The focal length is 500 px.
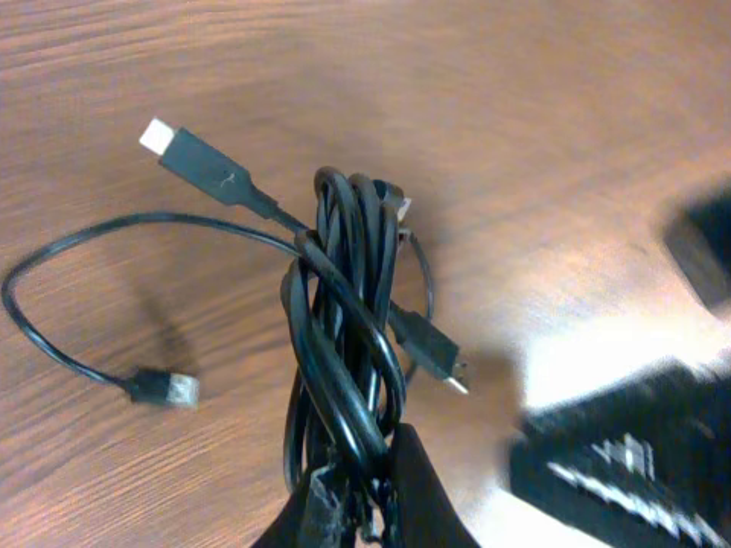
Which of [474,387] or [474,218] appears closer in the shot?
[474,387]

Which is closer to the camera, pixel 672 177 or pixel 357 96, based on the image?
pixel 357 96

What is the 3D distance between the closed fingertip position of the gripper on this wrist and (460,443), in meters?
0.173

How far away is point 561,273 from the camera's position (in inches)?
11.58

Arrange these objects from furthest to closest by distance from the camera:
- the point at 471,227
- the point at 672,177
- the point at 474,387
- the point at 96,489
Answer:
the point at 672,177
the point at 471,227
the point at 474,387
the point at 96,489

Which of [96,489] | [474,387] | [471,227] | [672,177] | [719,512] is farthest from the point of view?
[672,177]

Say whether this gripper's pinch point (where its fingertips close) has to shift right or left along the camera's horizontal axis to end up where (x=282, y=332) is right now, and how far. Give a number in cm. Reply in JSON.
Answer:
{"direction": "left", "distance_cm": 4.2}

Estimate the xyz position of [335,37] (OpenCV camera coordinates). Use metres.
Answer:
(-0.017, -0.136, 0.283)

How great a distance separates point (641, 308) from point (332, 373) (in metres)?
0.292

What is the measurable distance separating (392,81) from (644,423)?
0.226 meters

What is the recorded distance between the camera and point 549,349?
0.919ft

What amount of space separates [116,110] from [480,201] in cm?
19.6

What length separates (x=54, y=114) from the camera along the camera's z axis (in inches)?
9.08

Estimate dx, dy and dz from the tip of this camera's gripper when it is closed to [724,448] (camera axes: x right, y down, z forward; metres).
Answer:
(0.092, 0.012, 0.030)

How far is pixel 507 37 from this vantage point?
0.322 meters

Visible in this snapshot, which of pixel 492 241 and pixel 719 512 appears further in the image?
pixel 492 241

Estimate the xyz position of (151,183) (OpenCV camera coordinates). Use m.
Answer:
(-0.101, -0.043, 0.237)

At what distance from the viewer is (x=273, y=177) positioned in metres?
0.254

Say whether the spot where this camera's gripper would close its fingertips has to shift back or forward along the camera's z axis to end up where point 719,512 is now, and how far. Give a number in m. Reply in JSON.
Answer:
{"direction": "forward", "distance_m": 0.030}

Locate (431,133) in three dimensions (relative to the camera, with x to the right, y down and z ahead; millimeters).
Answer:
(39, -82, 289)

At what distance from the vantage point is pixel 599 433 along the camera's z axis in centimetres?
14.1

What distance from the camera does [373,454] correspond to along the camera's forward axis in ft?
0.242

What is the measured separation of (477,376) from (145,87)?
22.4 cm

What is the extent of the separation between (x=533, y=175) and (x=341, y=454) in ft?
0.883

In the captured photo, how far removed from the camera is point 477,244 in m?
0.281

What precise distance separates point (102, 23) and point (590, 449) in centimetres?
28.2

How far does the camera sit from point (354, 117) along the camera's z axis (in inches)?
10.86
